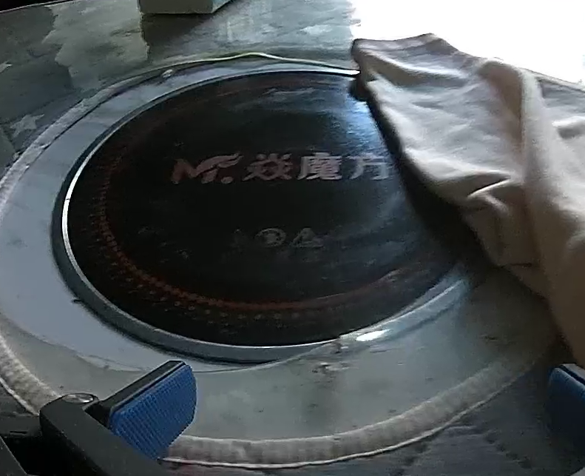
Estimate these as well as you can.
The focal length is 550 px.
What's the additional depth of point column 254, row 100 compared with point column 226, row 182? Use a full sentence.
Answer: From the camera, point column 254, row 100 is more distant than point column 226, row 182 by 0.063 m.
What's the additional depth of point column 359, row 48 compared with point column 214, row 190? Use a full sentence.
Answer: From the camera, point column 359, row 48 is more distant than point column 214, row 190 by 0.083 m.
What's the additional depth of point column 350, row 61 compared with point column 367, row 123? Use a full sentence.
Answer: From the camera, point column 350, row 61 is more distant than point column 367, row 123 by 0.064 m.
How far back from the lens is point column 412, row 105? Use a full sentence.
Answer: The picture puts point column 412, row 105 at a depth of 0.319 m.
